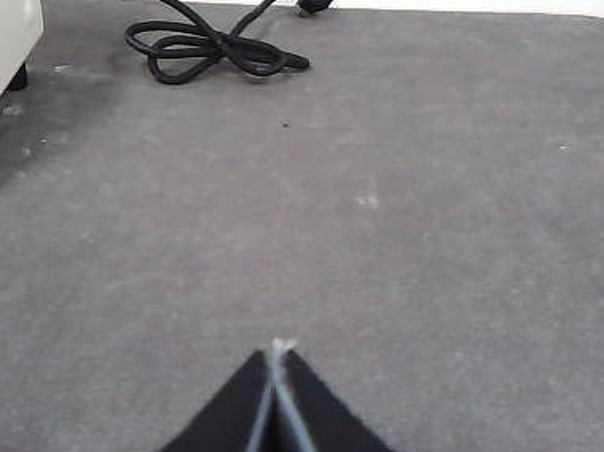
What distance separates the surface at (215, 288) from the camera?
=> Estimated at 34.2 centimetres.
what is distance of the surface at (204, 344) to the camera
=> Estimated at 30.9 centimetres.
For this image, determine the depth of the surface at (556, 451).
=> I'd say 27.7 centimetres.
